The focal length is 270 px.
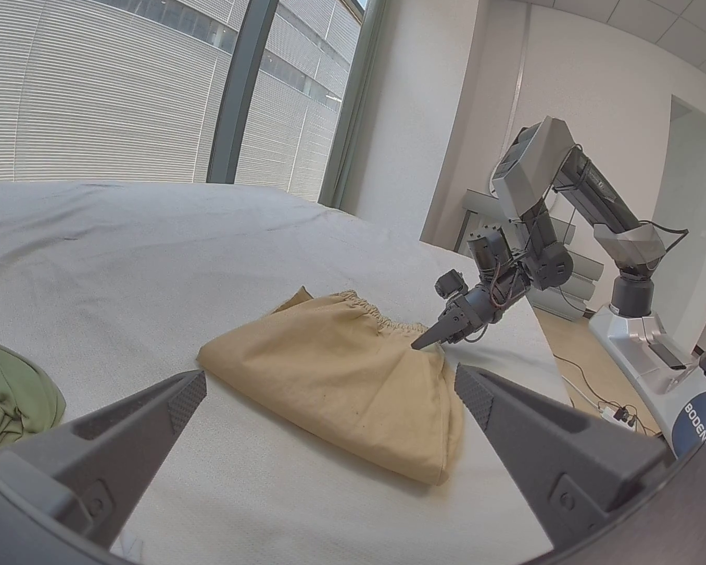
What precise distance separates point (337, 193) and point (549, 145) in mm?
1893

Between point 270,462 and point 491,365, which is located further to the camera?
point 491,365

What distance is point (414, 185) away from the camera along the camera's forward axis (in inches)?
78.25

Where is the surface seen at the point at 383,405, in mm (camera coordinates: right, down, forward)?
(30, 116, 248)

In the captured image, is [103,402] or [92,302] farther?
[92,302]

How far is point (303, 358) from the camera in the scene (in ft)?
0.919

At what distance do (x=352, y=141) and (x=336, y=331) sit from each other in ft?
6.497

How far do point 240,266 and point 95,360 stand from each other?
1.007 feet

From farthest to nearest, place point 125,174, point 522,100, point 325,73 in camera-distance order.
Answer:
point 522,100
point 325,73
point 125,174

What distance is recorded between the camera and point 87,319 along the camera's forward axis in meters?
0.222

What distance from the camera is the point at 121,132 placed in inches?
30.06

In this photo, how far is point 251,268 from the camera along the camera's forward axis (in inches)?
19.11

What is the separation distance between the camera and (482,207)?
2251mm

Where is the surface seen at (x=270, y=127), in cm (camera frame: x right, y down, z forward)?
(-50.9, -96.5, 146.6)

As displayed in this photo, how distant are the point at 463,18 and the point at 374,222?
1.853m

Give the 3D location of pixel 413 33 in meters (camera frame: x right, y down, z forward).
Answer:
(0.541, -1.943, 1.574)

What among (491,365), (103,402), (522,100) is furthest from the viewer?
(522,100)

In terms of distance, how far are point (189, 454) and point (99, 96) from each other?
1.269 meters

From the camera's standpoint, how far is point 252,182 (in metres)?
1.547

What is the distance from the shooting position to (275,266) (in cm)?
52.7

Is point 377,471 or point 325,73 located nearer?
point 377,471

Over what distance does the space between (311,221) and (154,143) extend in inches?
33.46

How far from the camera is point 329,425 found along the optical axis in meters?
0.220
